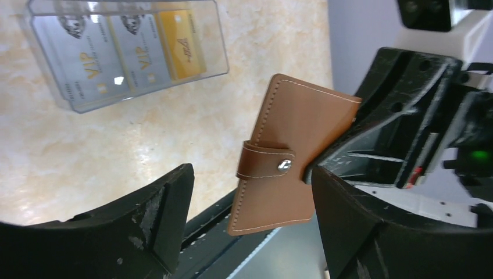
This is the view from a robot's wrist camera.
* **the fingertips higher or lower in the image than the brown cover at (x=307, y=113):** Lower.
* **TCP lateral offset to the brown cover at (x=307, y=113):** Right by 1.4 in.
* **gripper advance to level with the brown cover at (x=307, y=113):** 1.2 in.
